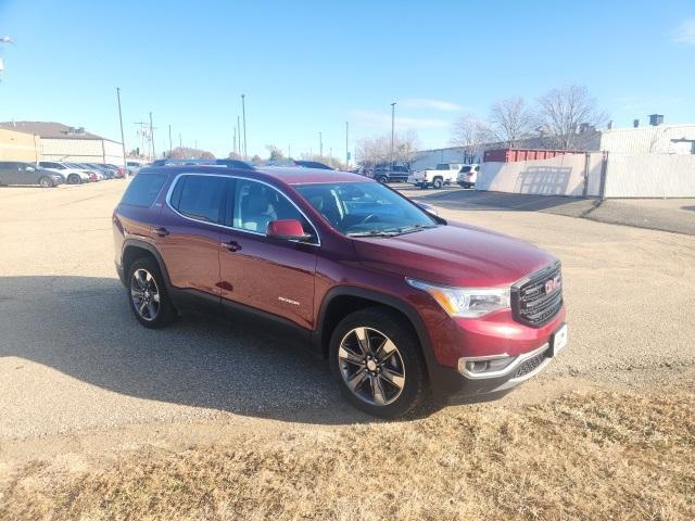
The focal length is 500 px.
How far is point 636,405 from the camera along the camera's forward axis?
12.3 feet

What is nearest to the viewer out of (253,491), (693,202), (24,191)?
(253,491)

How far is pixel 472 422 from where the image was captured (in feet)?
11.5

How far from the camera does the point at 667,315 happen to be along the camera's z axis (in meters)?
6.12

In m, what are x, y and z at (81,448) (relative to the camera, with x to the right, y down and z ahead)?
(-1.71, 1.21, 3.21)

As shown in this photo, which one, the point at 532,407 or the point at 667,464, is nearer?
the point at 667,464

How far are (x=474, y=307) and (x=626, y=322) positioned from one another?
3.62 metres

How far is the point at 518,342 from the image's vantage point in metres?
3.25

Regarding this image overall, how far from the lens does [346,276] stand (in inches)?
139

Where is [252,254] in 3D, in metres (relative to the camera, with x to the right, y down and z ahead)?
(-0.79, -0.05, 4.16)

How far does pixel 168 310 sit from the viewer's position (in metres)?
5.29

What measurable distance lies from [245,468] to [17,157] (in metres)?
75.9

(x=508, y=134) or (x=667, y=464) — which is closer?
(x=667, y=464)

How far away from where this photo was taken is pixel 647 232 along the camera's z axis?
14.0 metres

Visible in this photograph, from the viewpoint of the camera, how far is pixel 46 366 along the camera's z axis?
4.48 metres

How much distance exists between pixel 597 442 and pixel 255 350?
3.01m

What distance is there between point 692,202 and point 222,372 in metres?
24.8

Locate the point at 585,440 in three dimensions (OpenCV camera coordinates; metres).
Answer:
(1.55, 1.17, 3.25)

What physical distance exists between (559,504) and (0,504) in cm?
297

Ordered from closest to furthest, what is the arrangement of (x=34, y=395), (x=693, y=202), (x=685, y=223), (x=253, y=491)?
1. (x=253, y=491)
2. (x=34, y=395)
3. (x=685, y=223)
4. (x=693, y=202)

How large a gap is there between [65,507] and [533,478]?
256 centimetres

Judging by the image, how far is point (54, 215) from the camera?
1759cm
